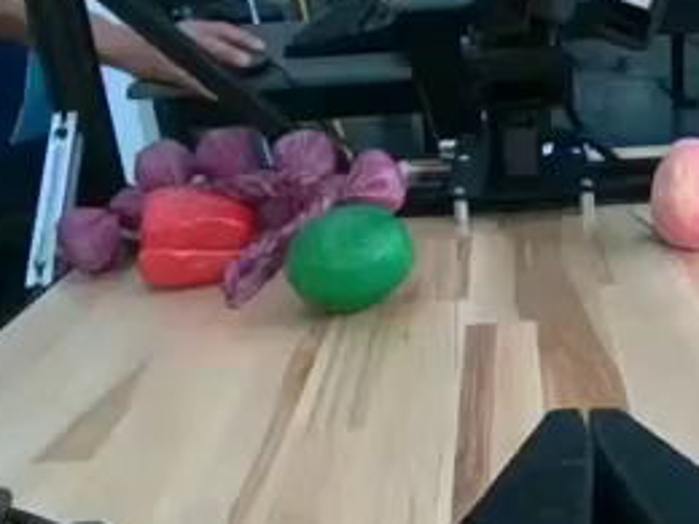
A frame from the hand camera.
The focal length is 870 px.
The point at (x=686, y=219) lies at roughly 587 mm from the camera.
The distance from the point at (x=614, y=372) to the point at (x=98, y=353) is 319 mm.
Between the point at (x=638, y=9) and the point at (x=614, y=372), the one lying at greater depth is the point at (x=638, y=9).
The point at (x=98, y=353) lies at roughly 576 mm from the camera.
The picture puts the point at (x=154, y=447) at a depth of 458 mm.
